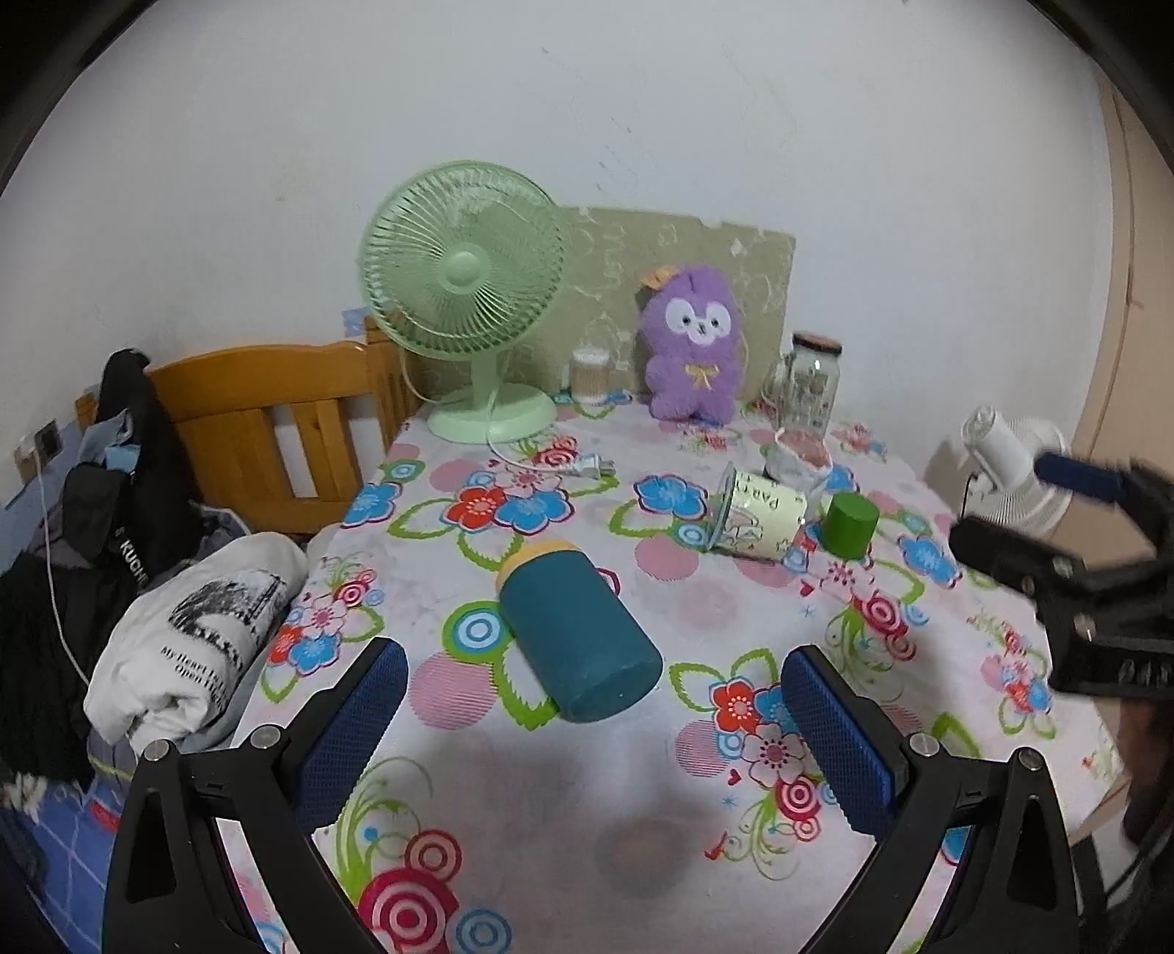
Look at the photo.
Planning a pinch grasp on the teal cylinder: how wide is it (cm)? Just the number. 6.4
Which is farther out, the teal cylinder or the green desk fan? green desk fan
